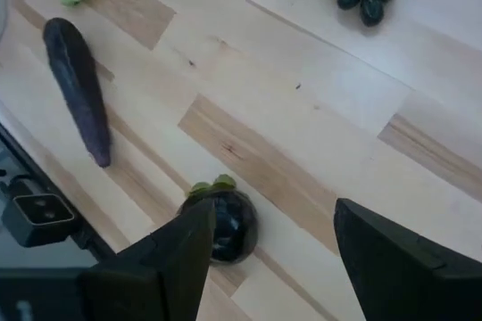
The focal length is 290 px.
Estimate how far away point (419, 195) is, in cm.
20.7
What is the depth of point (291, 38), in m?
0.248
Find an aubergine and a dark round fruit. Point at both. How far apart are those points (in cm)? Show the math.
Aubergine: pixel (71, 61), depth ≈ 29.1 cm
Dark round fruit: pixel (369, 19), depth ≈ 21.5 cm
Gap across the image ≈ 26.9 cm
Depth gap = 29.1 - 21.5 = 7.6 cm
Distance = √(gap across the image² + depth gap²) = √(26.9² + 7.6²) = 28.0 cm
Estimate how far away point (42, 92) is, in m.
0.348
